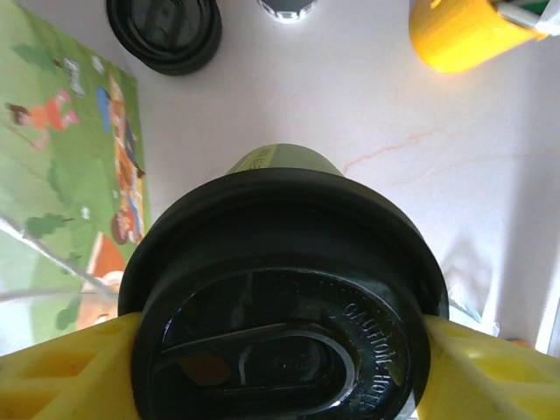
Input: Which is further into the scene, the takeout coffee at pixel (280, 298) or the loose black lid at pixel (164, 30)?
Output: The loose black lid.
